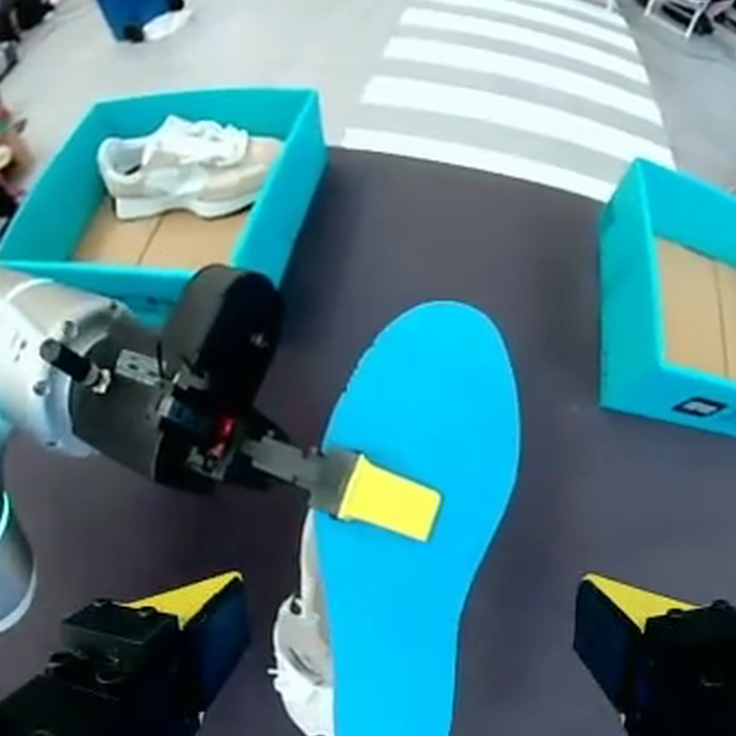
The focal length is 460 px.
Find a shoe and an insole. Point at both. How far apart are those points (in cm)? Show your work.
Shoe: pixel (299, 653), depth ≈ 30.7 cm
Insole: pixel (405, 633), depth ≈ 18.9 cm
Difference across the image ≈ 11.5 cm
Depth difference = 30.7 − 18.9 = 11.8 cm
Straight-line distance = √(difference across the image² + depth difference²) = √(11.5² + 11.8²) = 16.5 cm
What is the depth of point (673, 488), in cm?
50.8
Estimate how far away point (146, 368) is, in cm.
18.0
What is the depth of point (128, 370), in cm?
18.1
